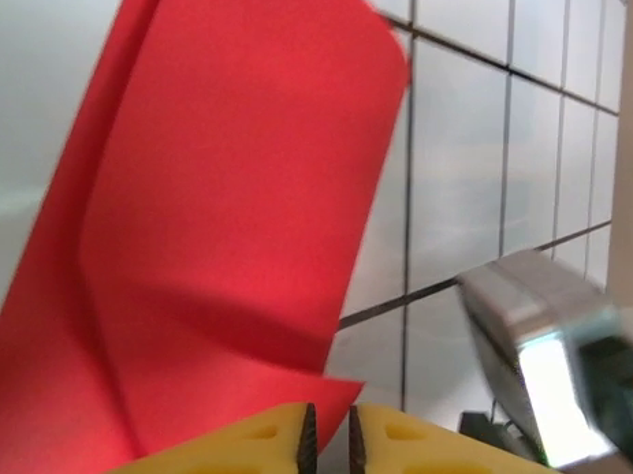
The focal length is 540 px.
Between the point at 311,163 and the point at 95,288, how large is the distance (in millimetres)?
72

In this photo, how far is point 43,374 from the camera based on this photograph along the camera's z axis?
102mm

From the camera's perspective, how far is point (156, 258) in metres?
0.12

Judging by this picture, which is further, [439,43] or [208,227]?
[439,43]

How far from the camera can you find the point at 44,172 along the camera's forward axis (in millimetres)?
99

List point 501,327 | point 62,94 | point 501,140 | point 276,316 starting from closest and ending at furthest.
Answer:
1. point 62,94
2. point 501,327
3. point 276,316
4. point 501,140

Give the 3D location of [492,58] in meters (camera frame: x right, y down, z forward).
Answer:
(0.084, -0.085, 0.253)

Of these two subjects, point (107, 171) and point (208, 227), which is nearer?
point (107, 171)

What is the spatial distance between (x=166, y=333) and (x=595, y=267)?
1.473 feet

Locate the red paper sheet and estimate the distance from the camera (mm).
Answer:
(219, 174), 131 mm

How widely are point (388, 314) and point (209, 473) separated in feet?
0.44

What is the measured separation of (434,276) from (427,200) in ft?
0.11

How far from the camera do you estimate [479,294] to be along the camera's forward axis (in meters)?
0.13

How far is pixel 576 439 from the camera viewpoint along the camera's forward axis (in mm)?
125

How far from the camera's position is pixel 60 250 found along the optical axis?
103mm

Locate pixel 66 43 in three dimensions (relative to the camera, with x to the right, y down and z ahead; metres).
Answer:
(-0.046, -0.036, 0.100)

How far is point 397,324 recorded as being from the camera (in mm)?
205

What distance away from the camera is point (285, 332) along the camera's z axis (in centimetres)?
15.5
